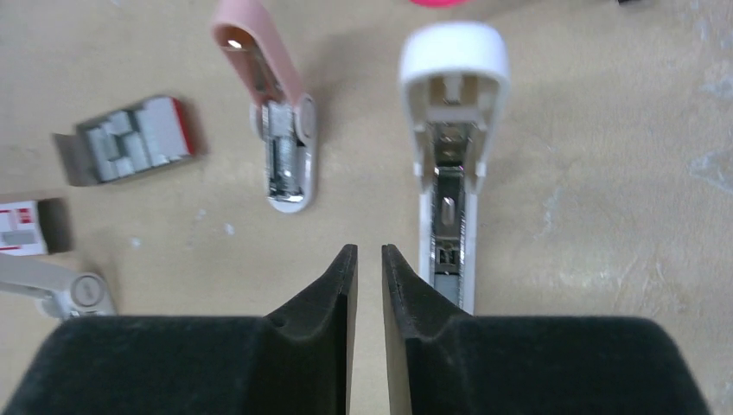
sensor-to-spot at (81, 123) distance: 244 mm
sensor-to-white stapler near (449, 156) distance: 140 mm
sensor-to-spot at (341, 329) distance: 88 mm
